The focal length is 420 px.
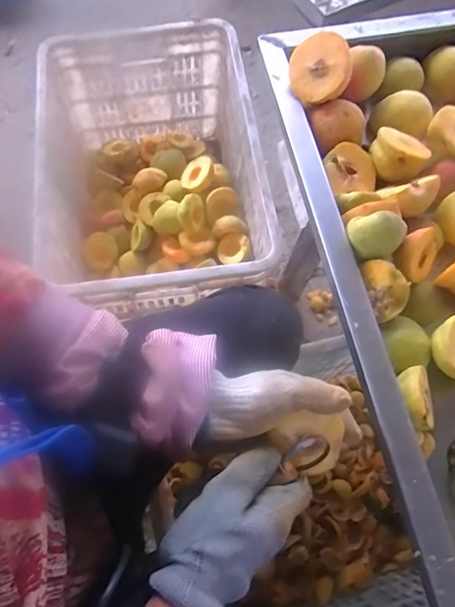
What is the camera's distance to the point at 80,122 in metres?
0.904

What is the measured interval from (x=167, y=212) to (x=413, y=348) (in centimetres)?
49.9

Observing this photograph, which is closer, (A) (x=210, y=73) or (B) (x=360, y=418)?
(B) (x=360, y=418)

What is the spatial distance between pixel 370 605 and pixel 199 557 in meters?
0.422

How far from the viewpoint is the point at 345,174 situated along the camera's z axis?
18.60 inches

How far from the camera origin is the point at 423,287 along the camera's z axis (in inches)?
17.50

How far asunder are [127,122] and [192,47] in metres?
0.207

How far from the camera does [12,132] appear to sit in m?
1.073

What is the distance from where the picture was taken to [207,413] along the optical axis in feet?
0.982

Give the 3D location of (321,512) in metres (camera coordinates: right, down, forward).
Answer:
(0.141, 0.317, 0.622)

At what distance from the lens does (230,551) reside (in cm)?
26.3

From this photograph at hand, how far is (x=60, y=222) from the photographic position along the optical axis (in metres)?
0.698

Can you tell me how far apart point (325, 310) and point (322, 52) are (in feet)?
1.605

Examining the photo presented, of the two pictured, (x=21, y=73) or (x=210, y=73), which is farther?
(x=21, y=73)

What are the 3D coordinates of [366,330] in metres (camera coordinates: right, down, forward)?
(0.121, 0.025, 0.378)

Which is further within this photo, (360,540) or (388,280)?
(360,540)

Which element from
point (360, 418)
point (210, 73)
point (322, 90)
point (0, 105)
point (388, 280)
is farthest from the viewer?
point (0, 105)

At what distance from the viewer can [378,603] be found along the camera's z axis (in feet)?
1.786

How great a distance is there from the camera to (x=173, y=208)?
2.482 ft

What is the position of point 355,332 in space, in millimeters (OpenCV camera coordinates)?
(112, 27, 381)

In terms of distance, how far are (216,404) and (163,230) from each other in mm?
518

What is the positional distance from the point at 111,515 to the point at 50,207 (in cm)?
50.9

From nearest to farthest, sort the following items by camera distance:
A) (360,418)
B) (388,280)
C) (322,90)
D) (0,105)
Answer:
(388,280), (322,90), (360,418), (0,105)
